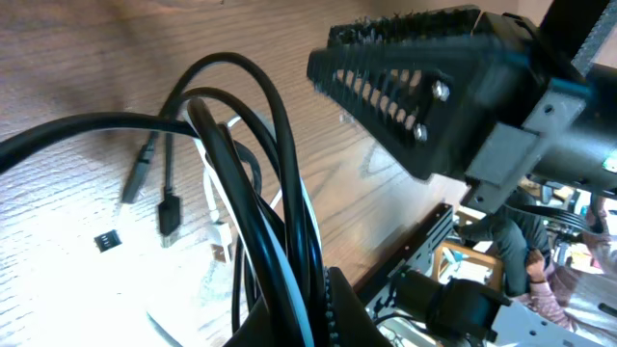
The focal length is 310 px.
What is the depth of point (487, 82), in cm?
11.4
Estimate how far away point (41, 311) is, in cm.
19.8
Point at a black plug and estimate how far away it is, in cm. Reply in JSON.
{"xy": [136, 179], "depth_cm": 22.0}
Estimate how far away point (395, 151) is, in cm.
15.0
